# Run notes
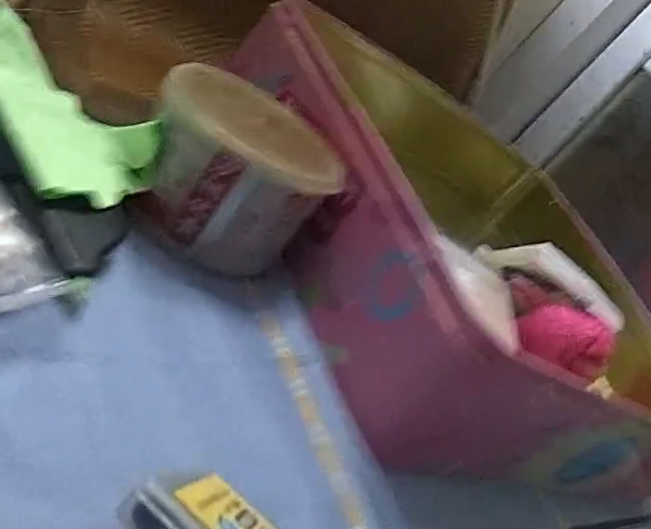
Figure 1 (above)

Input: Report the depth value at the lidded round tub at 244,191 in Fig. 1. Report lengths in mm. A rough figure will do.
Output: 263
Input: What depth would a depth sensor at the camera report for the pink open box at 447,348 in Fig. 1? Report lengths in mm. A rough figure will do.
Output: 242
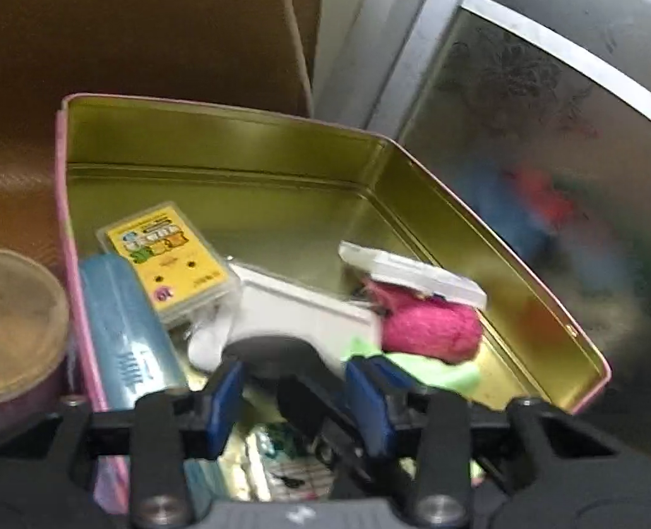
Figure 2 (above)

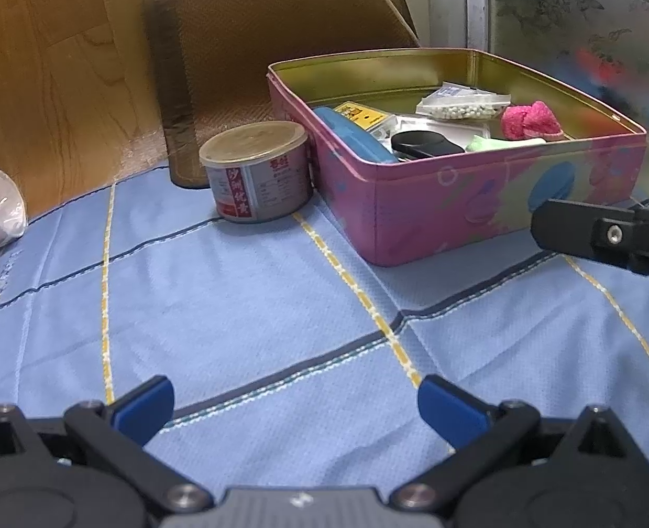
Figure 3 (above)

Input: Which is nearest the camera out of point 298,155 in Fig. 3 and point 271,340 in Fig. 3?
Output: point 271,340 in Fig. 3
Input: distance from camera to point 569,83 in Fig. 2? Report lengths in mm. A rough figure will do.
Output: 404
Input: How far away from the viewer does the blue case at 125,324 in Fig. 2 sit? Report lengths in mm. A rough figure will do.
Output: 175
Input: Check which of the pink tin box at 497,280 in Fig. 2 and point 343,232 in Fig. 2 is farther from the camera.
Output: point 343,232 in Fig. 2
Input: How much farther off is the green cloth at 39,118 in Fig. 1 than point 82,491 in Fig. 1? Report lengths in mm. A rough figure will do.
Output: 81
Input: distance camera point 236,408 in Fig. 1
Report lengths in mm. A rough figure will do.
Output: 230
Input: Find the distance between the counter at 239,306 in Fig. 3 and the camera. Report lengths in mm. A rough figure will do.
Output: 235
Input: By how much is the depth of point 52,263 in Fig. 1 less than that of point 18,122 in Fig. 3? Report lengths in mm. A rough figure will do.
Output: 149
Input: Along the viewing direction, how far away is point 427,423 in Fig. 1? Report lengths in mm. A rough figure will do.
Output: 247
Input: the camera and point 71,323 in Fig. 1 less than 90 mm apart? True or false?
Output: false
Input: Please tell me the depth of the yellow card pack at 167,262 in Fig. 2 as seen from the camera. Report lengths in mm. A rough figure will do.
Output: 254
